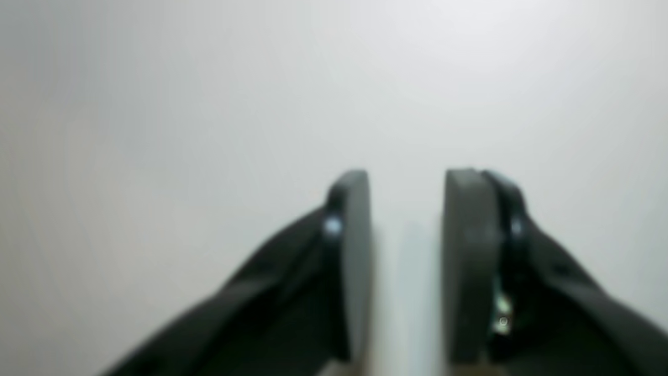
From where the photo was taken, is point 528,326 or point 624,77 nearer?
point 528,326

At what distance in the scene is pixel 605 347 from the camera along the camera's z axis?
5.7 centimetres

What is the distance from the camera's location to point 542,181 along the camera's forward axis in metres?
0.118

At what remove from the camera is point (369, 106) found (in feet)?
0.442

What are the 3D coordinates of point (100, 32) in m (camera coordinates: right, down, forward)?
(-0.072, -0.048, 0.164)

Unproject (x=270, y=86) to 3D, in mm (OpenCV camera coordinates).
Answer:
(-18, -30, 145)

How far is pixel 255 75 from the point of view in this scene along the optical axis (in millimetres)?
146

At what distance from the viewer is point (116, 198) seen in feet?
0.526

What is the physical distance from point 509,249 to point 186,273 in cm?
10.7

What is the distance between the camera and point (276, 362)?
7.9 cm

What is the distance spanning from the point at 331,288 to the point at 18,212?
132mm

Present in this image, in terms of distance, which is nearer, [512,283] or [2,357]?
[512,283]

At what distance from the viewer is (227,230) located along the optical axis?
5.81 inches

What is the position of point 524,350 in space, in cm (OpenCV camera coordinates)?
(3.7, 3.1, 8.1)

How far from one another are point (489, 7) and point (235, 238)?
100mm

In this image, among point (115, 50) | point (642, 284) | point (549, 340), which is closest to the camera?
point (549, 340)

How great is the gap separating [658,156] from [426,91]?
6.5cm

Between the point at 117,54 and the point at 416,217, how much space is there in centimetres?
10.8

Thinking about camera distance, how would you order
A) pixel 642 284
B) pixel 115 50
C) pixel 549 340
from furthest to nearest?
pixel 115 50 → pixel 642 284 → pixel 549 340

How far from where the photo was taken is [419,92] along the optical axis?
5.12 inches

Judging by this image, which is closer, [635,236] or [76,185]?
[635,236]

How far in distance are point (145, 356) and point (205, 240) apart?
0.087 meters

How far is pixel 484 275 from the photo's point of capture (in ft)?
0.257
